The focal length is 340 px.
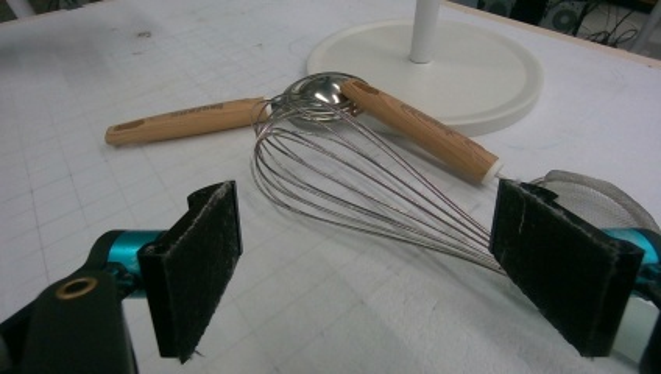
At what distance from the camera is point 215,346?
150mm

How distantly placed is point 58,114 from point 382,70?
285 millimetres

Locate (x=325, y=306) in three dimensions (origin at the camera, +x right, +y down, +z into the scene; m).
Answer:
(-0.003, 0.057, 0.161)

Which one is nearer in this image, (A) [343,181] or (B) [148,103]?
(A) [343,181]

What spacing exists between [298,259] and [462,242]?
0.291 ft

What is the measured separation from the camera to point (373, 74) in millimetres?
295

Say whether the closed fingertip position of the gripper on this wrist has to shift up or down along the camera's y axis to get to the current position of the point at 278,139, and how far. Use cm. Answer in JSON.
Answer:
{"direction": "up", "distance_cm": 4.2}

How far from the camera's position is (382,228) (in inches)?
7.56

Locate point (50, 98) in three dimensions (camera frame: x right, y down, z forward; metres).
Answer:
(-0.259, -0.081, 0.311)

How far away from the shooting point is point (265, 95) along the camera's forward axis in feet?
0.981

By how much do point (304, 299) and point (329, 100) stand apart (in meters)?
0.152

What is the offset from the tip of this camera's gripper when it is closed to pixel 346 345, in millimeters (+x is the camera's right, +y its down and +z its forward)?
(-2, 63, 36)

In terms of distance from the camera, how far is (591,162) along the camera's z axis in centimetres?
22.3

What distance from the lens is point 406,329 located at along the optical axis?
5.98 inches

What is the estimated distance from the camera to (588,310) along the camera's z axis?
67 mm

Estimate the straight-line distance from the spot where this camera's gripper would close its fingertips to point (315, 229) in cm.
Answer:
8.5

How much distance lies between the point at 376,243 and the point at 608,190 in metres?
0.135

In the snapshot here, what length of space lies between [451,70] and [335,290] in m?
0.222

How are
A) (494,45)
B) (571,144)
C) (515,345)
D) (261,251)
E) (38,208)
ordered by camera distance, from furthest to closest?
1. (494,45)
2. (571,144)
3. (38,208)
4. (261,251)
5. (515,345)

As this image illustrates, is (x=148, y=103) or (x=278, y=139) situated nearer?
(x=278, y=139)

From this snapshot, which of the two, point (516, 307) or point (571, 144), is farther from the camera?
point (571, 144)

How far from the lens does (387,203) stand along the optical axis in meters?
0.205

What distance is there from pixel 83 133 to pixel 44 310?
0.273m

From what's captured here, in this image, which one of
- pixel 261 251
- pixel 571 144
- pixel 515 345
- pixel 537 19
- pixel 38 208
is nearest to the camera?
pixel 515 345

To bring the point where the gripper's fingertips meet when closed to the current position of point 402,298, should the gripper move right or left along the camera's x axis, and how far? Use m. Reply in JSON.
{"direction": "right", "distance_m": 0.026}

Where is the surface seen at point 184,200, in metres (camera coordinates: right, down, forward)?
(-0.092, 0.009, 0.213)

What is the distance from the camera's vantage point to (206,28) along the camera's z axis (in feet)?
1.370
